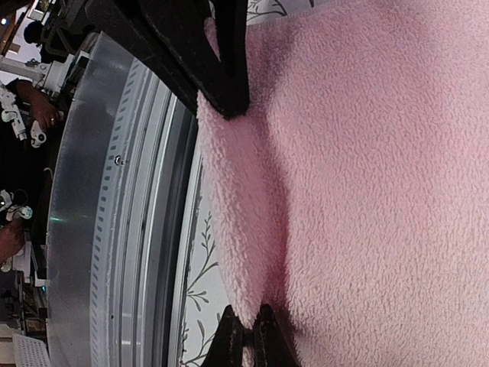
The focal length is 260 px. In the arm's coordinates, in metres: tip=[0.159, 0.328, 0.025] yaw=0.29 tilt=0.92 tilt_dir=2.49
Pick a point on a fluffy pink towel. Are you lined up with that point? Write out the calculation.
Fluffy pink towel: pixel (348, 181)
Spot straight below the gripper: (252, 313)
Offset right in the picture ≈ 0.041 m
Offset up in the picture ≈ 0.048 m
Picture right, in the arm's axes = (cos(yaw), sin(yaw)) = (cos(0.29), sin(0.29)) = (0.958, 0.286)
Picture up, in the arm's axes = (-sin(yaw), cos(yaw)) = (-0.286, 0.958)
Move = offset right × picture right + offset up × picture up = 0.041 × (0.958, 0.286) + 0.048 × (-0.286, 0.958) = (0.026, 0.058) m
Target = tip + move = (0.159, 0.328) + (0.026, 0.058) = (0.185, 0.386) m
Distance to move = √(0.026² + 0.058²) = 0.064 m
Lined up (within 0.02 m)? 0.064 ≥ 0.02, so no
